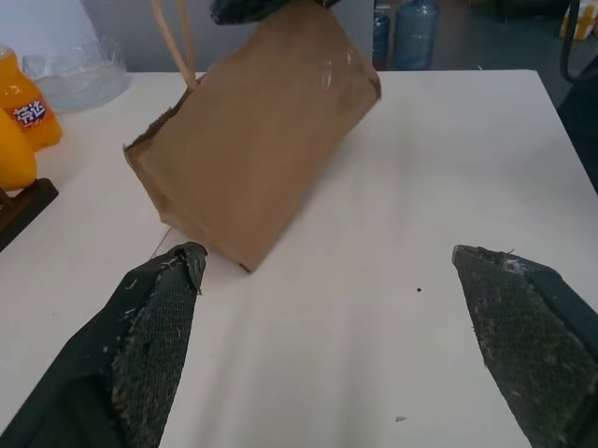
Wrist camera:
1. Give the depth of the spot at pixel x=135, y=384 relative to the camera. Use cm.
6.3 cm
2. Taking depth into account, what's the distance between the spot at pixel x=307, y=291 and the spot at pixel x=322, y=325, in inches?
1.3 in
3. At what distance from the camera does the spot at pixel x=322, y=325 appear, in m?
0.268 m
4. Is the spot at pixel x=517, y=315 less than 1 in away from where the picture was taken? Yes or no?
no
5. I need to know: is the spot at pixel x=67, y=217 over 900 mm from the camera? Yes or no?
no
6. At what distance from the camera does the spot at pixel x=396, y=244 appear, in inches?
12.4 in
